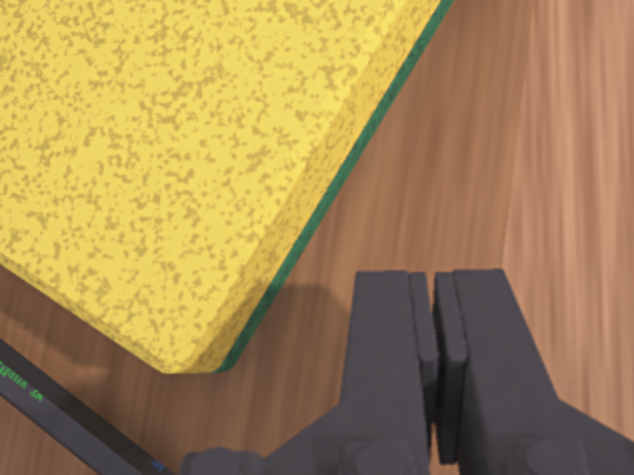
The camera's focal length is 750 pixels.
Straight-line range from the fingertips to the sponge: 5.2 cm.
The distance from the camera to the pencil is 12.7 cm.
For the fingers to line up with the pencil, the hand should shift 6.4 cm to the left.
